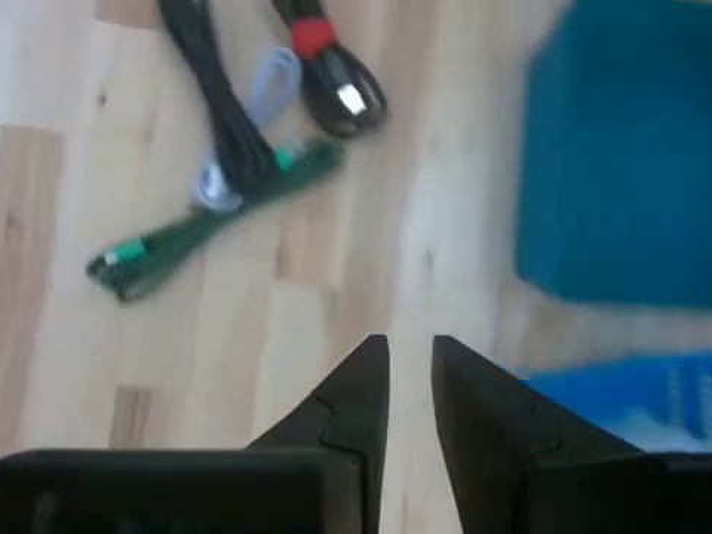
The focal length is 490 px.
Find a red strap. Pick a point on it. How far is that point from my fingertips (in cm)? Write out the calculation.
Where the fingertips would meet: at (412, 354), depth: about 10.9 cm
Red strap: at (312, 30), depth: about 29.2 cm
Forward = object depth - fingertip depth = 29.2 - 10.9 = 18.3 cm
Right of the fingertips: about -4.3 cm
Down from the fingertips: about -16.5 cm
Total distance = sqrt(forward^2 + right^2 + down^2) = sqrt(18.3^2 + (-4.3)^2 + (-16.5)^2) = 25.0 cm
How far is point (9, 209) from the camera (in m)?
0.296
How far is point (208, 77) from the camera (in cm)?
28.5
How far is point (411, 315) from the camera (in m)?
0.330
